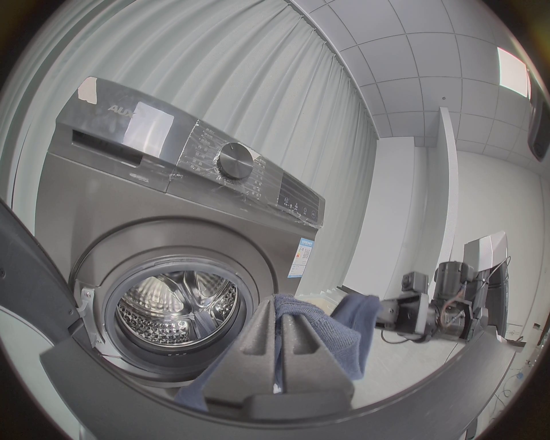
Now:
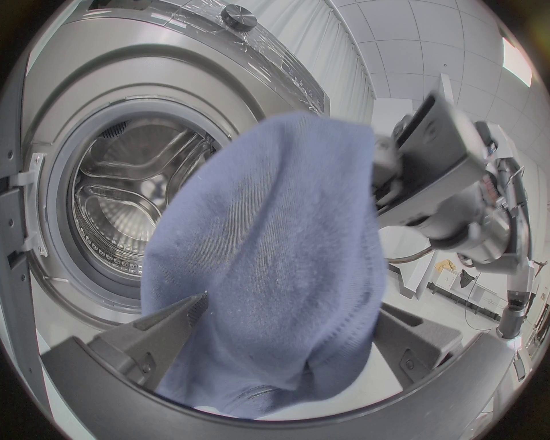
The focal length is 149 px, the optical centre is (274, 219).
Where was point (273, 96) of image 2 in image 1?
[271, 231]
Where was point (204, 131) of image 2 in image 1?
[217, 274]
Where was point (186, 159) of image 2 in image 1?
hidden
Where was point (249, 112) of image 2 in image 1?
[250, 250]
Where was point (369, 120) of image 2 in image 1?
[373, 162]
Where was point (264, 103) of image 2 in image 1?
[263, 240]
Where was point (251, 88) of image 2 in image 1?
[251, 233]
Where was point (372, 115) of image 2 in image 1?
[375, 155]
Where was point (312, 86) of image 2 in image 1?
[308, 200]
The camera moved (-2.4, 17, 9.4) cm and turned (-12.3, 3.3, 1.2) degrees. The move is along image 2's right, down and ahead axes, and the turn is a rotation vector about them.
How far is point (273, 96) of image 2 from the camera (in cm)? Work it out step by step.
Same point in image 1: (271, 231)
Lens distortion: too large to triangulate
Depth by eye ≈ 21.1 cm
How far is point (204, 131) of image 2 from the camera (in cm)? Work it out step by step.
Same point in image 1: (217, 274)
Lens distortion: too large to triangulate
Depth by eye ≈ 17.5 cm
